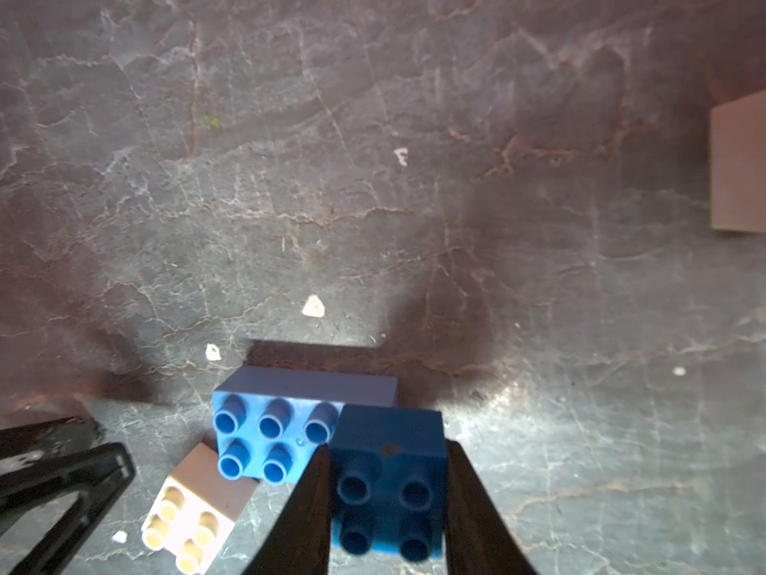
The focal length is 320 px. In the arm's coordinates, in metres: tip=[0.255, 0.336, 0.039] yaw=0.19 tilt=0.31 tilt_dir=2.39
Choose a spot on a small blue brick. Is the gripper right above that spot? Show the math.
Small blue brick: at (387, 446)
Spot straight below the gripper: (381, 466)
Error right in the picture ≈ 0.002 m
Error up in the picture ≈ 0.010 m
Picture right, in the arm's axes = (cos(yaw), sin(yaw)) = (cos(0.19), sin(0.19)) = (0.982, 0.189)
Picture up, in the arm's axes = (-sin(yaw), cos(yaw)) = (-0.189, 0.982)
Move = error right * picture right + error up * picture up = 0.002 * (0.982, 0.189) + 0.010 * (-0.189, 0.982) = (0.000, 0.010) m
New position = tip + move = (0.255, 0.336) + (0.000, 0.010) = (0.255, 0.346) m
Distance to move = sqrt(0.000^2 + 0.010^2) = 0.010 m
Lined up (within 0.02 m)? 0.010 < 0.02, so yes
